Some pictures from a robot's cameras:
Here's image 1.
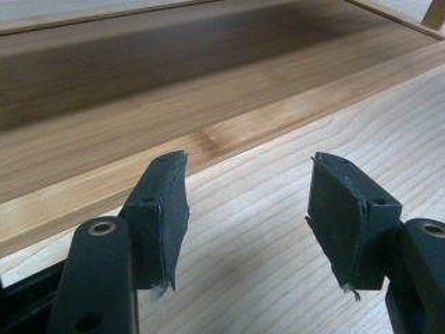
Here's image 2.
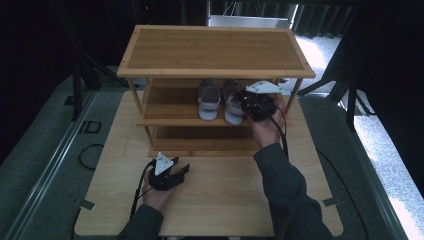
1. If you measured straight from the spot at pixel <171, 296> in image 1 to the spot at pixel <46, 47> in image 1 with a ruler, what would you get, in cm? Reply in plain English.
That's roughly 22.1 cm.
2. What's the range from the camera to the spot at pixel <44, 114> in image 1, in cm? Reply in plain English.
The camera is 18.1 cm from the spot at pixel <44, 114> in image 1.
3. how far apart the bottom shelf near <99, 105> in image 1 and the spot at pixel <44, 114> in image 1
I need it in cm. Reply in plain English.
Close to 3.2 cm.
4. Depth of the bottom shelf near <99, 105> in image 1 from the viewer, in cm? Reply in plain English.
It's roughly 19.1 cm from the lens.
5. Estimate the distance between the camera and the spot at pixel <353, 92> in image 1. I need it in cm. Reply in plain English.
The camera is 21.4 cm from the spot at pixel <353, 92> in image 1.
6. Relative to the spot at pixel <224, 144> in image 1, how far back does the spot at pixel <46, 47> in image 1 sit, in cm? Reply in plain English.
My estimate is 6.7 cm.
